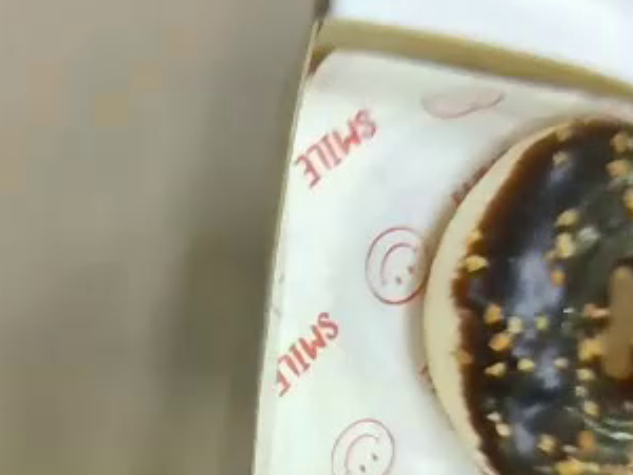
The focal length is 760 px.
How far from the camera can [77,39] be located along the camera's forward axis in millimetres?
252

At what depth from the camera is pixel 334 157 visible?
161mm

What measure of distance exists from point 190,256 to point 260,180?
0.04 meters

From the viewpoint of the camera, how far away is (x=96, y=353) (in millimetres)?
256

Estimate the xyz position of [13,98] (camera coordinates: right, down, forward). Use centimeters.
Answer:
(-10.2, -5.0, 24.6)

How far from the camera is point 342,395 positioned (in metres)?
0.17

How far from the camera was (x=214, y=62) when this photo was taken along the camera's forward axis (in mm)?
265

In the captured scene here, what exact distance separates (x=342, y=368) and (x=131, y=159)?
12.7 centimetres

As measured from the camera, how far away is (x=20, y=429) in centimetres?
24.8

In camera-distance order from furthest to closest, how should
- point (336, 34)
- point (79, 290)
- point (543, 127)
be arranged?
1. point (79, 290)
2. point (543, 127)
3. point (336, 34)

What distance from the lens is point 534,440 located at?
155 millimetres

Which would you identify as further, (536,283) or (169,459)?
(169,459)

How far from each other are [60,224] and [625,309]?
182 millimetres

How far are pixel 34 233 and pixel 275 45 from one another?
0.11 metres

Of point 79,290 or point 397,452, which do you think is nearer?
point 397,452

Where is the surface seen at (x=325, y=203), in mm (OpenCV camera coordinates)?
(2, -7, 162)

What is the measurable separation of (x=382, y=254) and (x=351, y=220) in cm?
1.1

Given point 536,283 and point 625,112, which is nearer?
point 536,283

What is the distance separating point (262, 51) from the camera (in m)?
0.27

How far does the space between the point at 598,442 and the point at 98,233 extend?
0.17 meters

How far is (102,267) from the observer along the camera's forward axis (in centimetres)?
25.6

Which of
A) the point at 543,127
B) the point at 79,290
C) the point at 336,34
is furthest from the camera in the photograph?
the point at 79,290

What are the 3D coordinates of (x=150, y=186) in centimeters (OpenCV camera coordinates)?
(-5.7, -1.8, 26.0)
